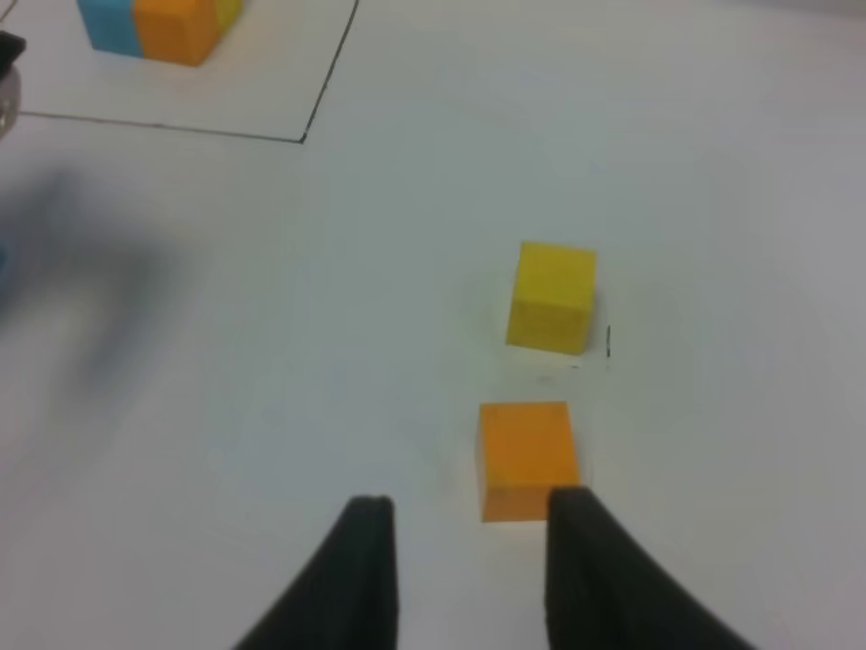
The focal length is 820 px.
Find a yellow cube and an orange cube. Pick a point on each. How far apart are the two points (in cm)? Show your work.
Yellow cube: pixel (552, 295), depth ≈ 41.6 cm
Orange cube: pixel (528, 458), depth ≈ 36.0 cm
Gap in the image plane ≈ 7.5 cm
Depth gap = 41.6 − 36.0 = 5.6 cm
Distance = √(gap in the image plane² + depth gap²) = √(7.5² + 5.6²) = 9.4 cm
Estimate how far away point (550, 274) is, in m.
0.424
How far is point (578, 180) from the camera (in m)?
0.527
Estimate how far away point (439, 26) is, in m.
0.630
